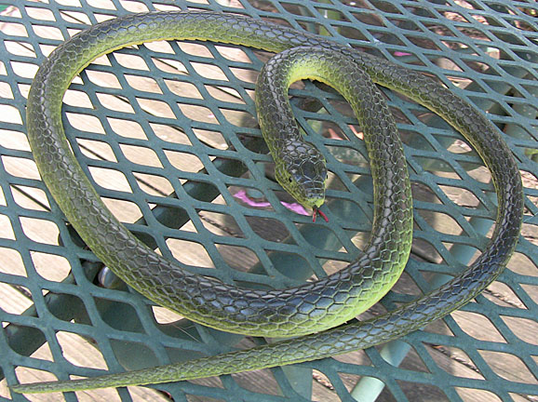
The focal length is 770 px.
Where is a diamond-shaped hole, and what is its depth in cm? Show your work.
Location: (454, 361)
Edge pixels: (426, 347), (483, 378)
Apparent size = √((483 - 426)² + (378 - 347)²) = 65 px
True size ≈ 3.4 cm
Distance = focal length × true size / apparent size = 770 × 3.4 / 65 = 40.3 cm
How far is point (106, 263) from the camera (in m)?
0.26
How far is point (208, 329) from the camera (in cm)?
26.1
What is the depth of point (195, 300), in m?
0.26
